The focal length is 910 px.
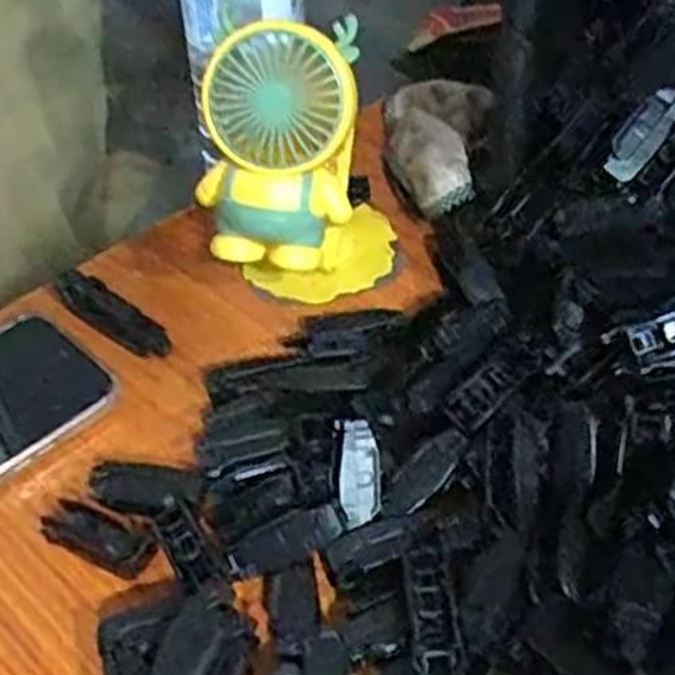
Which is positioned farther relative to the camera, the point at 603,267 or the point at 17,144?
the point at 17,144

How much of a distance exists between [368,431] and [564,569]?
0.309 ft

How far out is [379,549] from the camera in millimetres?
360

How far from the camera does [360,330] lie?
0.46 m

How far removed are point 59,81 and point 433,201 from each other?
36.1cm

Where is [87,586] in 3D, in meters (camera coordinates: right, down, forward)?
(-0.100, 0.100, 0.373)

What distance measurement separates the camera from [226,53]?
393mm

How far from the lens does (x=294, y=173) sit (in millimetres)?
407

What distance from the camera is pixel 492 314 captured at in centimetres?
41.6

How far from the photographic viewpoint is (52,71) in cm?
70.8

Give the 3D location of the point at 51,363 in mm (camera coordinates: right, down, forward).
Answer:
(-173, 16, 559)

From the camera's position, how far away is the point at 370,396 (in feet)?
1.30

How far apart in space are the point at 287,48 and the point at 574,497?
219 mm

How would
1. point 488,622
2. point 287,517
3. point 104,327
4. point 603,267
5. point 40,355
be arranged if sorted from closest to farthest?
1. point 488,622
2. point 287,517
3. point 603,267
4. point 104,327
5. point 40,355

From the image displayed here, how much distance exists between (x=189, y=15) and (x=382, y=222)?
0.520ft

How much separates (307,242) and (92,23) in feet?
1.48

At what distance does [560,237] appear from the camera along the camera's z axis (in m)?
0.41

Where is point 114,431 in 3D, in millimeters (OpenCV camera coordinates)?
(-102, 43, 426)

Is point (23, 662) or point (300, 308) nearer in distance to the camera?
point (23, 662)

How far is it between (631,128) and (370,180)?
189 millimetres

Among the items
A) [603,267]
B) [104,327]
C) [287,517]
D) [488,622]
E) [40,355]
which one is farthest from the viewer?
[40,355]

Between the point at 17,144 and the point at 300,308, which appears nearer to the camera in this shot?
the point at 300,308

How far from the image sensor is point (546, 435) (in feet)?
1.21
